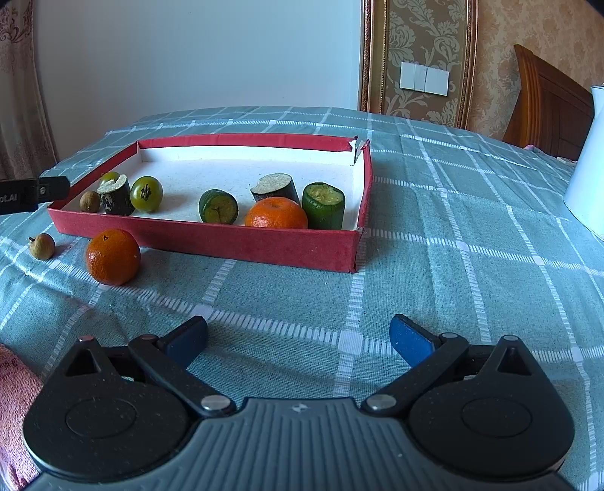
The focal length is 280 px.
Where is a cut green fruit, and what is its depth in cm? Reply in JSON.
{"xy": [324, 201], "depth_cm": 20.4}
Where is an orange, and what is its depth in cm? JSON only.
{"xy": [114, 253], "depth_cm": 16.2}
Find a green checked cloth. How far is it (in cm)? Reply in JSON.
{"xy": [472, 246], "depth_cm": 21.1}
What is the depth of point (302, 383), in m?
0.128
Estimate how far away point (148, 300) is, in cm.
16.8
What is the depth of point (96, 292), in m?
0.170
